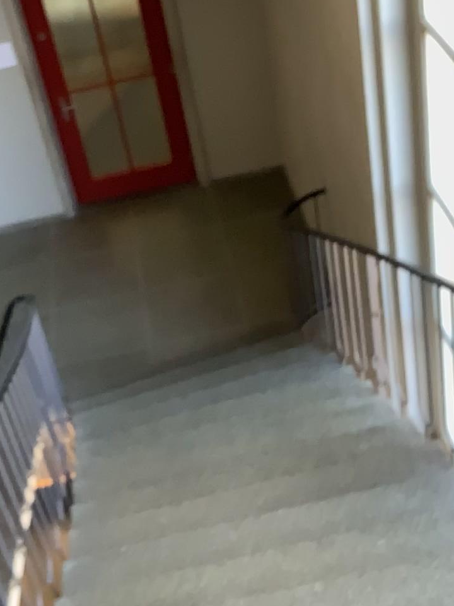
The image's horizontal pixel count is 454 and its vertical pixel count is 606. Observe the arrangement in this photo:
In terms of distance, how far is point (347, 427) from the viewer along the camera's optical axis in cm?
488

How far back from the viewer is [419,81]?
4710 millimetres

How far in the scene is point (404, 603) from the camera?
3.19 m

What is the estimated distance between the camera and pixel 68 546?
4086 millimetres

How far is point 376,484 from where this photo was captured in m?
4.15

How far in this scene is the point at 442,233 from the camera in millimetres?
4669

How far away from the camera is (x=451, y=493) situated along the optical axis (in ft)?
12.9

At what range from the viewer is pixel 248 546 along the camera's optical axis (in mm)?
3820

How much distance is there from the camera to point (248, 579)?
11.6 feet

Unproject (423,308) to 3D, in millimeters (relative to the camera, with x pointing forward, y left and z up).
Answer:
(4577, -861, -25)
